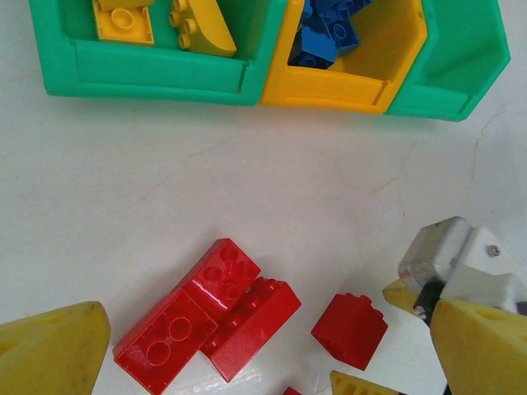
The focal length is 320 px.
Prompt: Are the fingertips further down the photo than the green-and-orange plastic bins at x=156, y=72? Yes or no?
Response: Yes

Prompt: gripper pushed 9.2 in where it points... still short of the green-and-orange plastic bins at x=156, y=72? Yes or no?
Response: No

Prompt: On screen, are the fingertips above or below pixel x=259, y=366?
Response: Above

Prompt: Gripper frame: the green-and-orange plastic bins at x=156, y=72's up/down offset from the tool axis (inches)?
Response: Up 2.2 in

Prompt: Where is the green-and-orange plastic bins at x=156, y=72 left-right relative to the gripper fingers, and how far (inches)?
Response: Left 2.4 in

